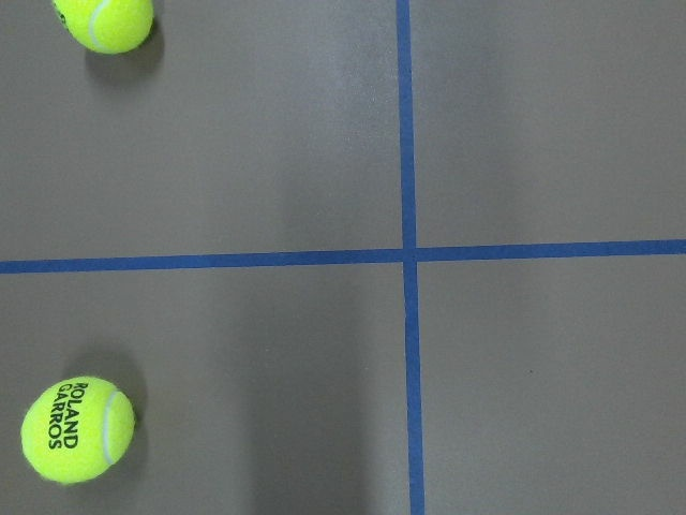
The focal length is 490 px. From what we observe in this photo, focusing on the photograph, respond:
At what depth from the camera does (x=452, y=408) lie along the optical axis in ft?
1.153

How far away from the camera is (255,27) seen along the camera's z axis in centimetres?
39.1

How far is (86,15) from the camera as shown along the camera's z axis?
1.133 feet

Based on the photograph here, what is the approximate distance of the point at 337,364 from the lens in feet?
1.190

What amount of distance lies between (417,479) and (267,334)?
149mm

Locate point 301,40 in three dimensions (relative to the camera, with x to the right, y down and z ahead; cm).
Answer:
(-3.2, -16.9, 38.7)

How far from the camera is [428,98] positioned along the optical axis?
37.3cm

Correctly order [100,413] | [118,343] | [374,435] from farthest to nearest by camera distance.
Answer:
[118,343], [374,435], [100,413]

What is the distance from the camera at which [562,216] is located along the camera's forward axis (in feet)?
1.165

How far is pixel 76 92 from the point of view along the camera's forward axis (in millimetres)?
403

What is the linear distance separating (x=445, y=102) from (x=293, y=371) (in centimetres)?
23.1

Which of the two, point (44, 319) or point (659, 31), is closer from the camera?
point (659, 31)

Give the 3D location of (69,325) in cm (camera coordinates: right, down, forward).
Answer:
(-21.5, 5.5, 38.7)

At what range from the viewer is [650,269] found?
1.134 ft

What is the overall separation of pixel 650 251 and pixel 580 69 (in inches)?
5.56

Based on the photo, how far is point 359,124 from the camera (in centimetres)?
37.7

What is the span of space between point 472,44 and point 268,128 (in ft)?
0.547

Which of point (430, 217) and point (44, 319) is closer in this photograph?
point (430, 217)

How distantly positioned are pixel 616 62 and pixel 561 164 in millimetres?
86

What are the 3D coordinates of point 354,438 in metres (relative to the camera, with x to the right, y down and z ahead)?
(0.008, 0.132, 0.357)

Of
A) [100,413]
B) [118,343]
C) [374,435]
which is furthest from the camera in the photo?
[118,343]

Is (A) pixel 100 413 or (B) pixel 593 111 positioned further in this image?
(B) pixel 593 111

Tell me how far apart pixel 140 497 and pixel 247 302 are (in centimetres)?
16.6
